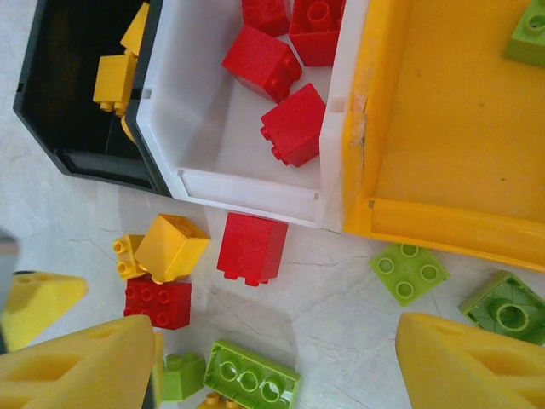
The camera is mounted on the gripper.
Prompt: From the camera, how far is the orange-yellow bin at pixel (366, 128) (cm)?
Response: About 14.3 centimetres

Prompt: Less than 40 centimetres from the camera: is that where the surface at (520, 42) is? (Y/N)
Response: Y

Prompt: From this vantage point, how far off is the white bin at pixel (214, 128) (cm)?
Response: About 24.9 centimetres

Prompt: In this picture, how far from the camera is the black bin at pixel (69, 85) (cm)?
Response: About 26.6 centimetres

Prompt: What is the depth value of the surface at (467, 89) (cm)?
Response: About 19.8 centimetres

Prompt: The white bin at pixel (214, 128) to the black bin at pixel (69, 85), how far (cm)?
Response: About 12.7 centimetres

Prompt: Is the surface at (268, 294) more than 10 centimetres from where the picture was taken? (Y/N)
Response: Y

Prompt: how far away is the surface at (479, 122) from the camera in this shot
[cm]
Response: About 19.4 centimetres

